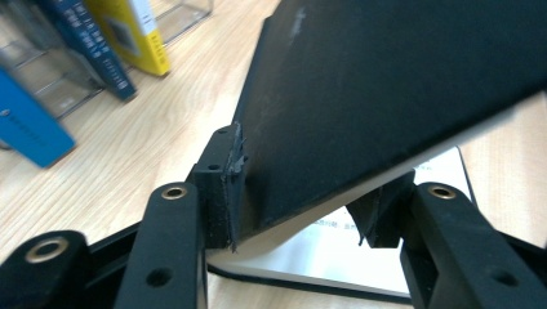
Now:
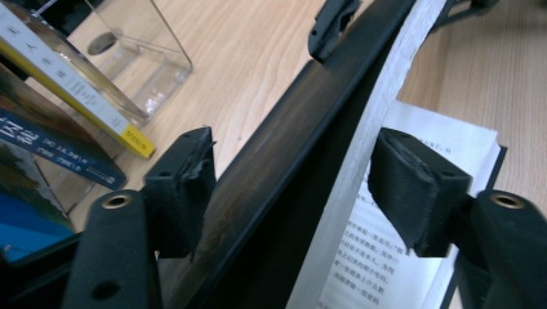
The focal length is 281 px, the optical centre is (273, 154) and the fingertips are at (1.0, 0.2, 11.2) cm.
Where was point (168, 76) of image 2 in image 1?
[184, 15]
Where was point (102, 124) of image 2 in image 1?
[132, 16]
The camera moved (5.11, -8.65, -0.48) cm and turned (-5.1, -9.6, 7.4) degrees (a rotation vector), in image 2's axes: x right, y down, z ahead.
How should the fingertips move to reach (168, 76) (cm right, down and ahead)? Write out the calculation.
In image 1: (184, 15)
Lens distortion: small
Without the rotation = (184, 15) rotated by (5.1, 9.6, -7.4) degrees = (212, -1)
Parallax in y = -1 - 76 = -77 px
Pixels from centre = -1 - 154 = -155 px
Depth = (focal length * move down - pixels from centre * move ahead) / parallax = (281 * (-8.65) - (-155) * (-0.48)) / (-77) = (-2430.65 - 74.4) / (-77) = -2505.05 / (-77) = 32.5 cm
Right of the camera = (x - centre x) * depth / focal length = (168 - 273) * 32.5 / 281 = -12.1 cm
Down from the camera = (y - centre y) * depth / focal length = (76 - 154) * 32.5 / 281 = -9.0 cm
Offset = (right, down, depth) - fingertips = (-12.1, -9.0, 32.5) - (1.0, 0.2, 11.2) = (-13.1, -9.2, 21.3) cm
Between the fingers? no
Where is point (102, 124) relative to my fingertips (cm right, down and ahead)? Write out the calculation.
In image 1: (132, 16)
Lens distortion: small
Without the rotation = (132, 16) rotated by (5.1, 9.6, -7.4) degrees = (165, 11)
Parallax in y = 11 - 124 = -113 px
Pixels from centre = 11 - 154 = -143 px
Depth = (focal length * move down - pixels from centre * move ahead) / parallax = (281 * (-8.65) - (-143) * (-0.48)) / (-113) = (-2430.65 - 68.64) / (-113) = -2499.29 / (-113) = 22.1 cm
Right of the camera ≈ -13.6 cm
Down from the camera ≈ -2.4 cm
Offset = (right, down, depth) - fingertips = (-13.6, -2.4, 22.1) - (1.0, 0.2, 11.2) = (-14.6, -2.6, 10.9) cm
Between the fingers? no
